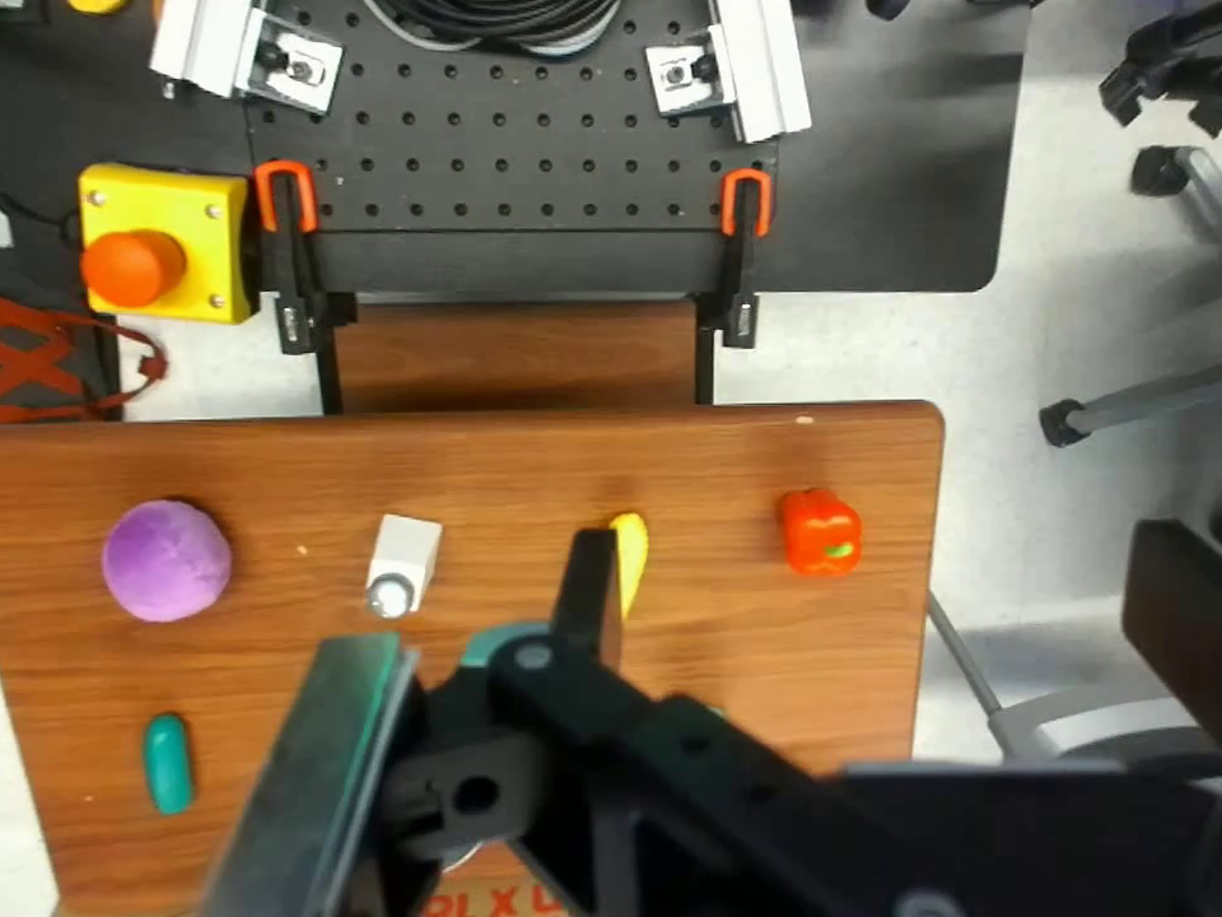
Point to a salt shaker, then give the depth in cm.
Answer: (401, 562), 51.8 cm
